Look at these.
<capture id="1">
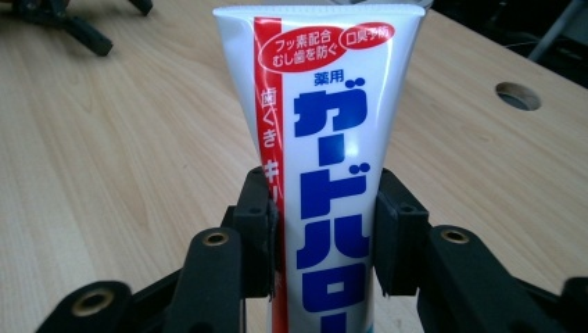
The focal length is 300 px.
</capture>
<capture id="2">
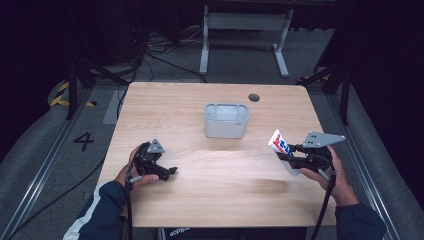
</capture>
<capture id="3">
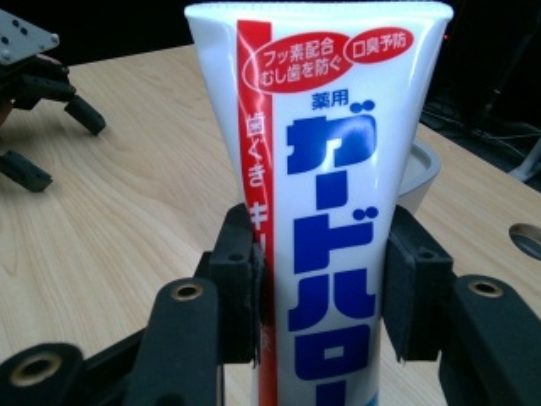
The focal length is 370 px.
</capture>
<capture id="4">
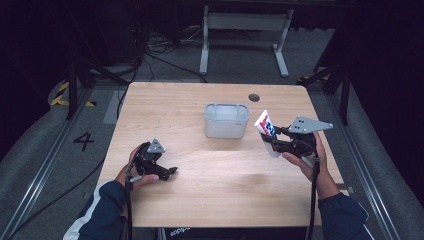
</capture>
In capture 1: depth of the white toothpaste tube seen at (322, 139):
7.6 cm.
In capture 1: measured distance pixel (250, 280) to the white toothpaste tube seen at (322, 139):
4.0 cm.
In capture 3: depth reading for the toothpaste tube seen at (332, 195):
7.8 cm.
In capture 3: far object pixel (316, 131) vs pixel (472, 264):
Pixel (472, 264).
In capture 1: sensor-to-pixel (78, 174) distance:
24.0 cm.
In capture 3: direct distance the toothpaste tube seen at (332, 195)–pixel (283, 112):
2.0 cm.
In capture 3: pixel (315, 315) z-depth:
8.6 cm.
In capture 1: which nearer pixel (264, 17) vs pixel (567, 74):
Pixel (264, 17).
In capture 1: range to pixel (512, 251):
22.5 cm.
